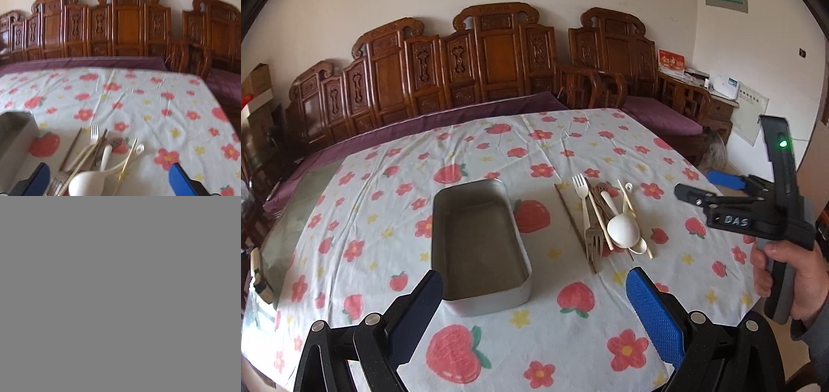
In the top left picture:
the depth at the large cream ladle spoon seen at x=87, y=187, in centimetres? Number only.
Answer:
20.4
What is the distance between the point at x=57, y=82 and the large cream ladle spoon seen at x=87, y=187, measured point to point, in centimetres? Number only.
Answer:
50.4
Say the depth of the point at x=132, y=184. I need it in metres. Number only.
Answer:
0.244
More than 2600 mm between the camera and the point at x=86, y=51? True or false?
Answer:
False
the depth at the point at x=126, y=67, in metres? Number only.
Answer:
1.081
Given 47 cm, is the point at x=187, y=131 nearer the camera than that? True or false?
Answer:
True
